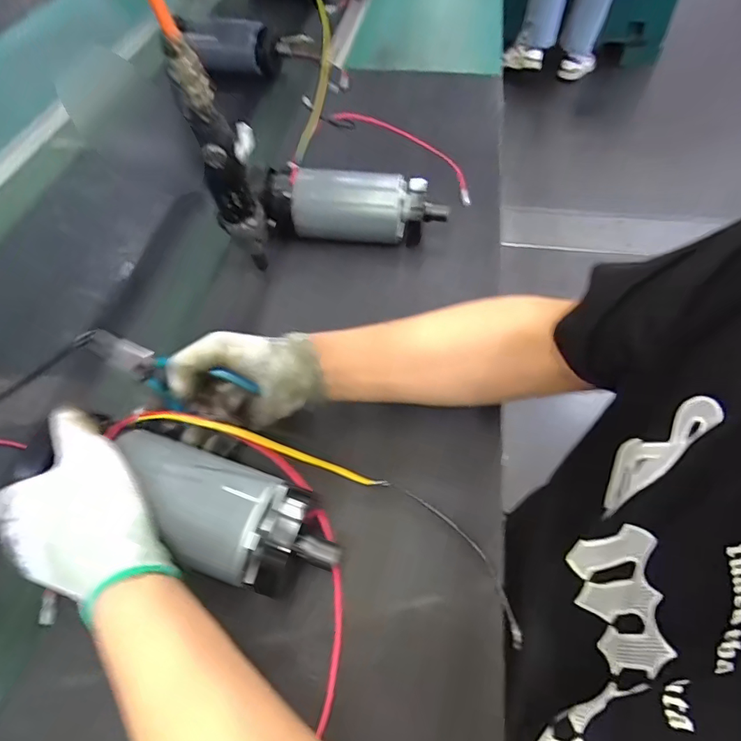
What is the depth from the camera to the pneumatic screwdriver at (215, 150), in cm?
44.0
